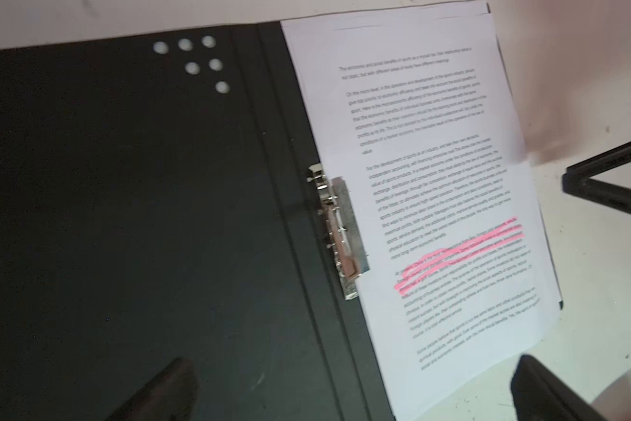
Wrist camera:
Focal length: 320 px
- How far forward must the end effector still travel before its fingertips draw even with the metal clip?
A) 0.299 meters
B) 0.589 meters
C) 0.077 meters
D) 0.152 meters
- D
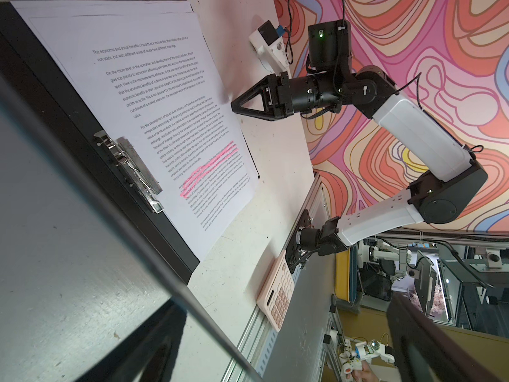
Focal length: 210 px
- How far forward must the end effector still travel before its fingertips draw even with the metal clip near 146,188?
A) 0.175 meters
B) 0.278 meters
- A
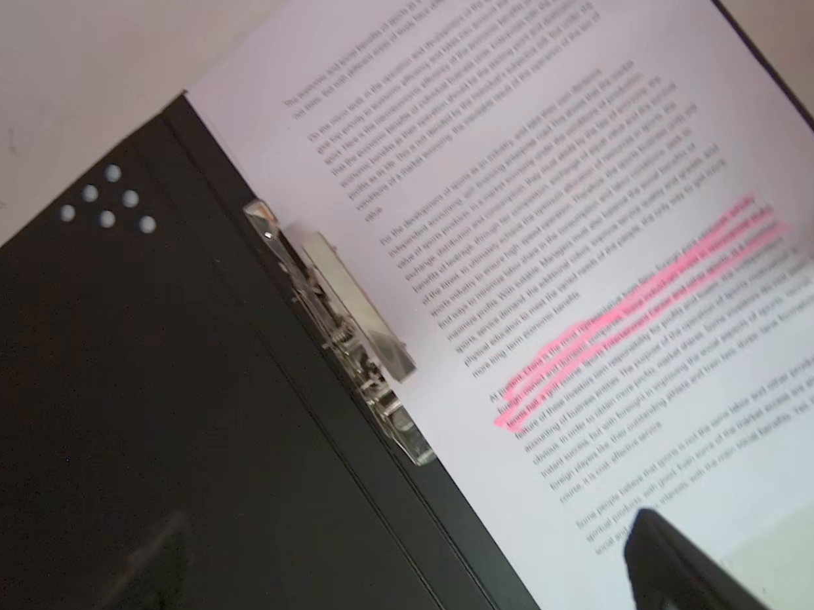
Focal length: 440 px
- How far forward must the end effector still travel before its fingertips draw even with the metal clip near 350,324?
A) 0.116 meters
B) 0.072 meters
- A
